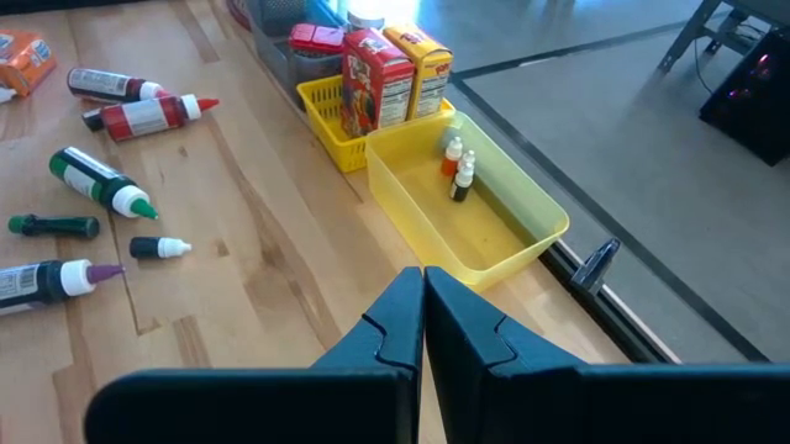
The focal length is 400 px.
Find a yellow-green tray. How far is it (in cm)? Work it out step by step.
Position in the image: (475, 222)
Edge pixels: (407, 244), (501, 149)
Apparent size = sqrt((501 - 407)^2 + (244 - 149)^2) = 134 px
Physical size ≈ 14.0 cm
Distance = focal length * physical size / apparent size = 400 * 14.0 / 134 = 41.8 cm
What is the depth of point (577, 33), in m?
2.66
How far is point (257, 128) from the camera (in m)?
0.48
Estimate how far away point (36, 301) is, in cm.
30.2
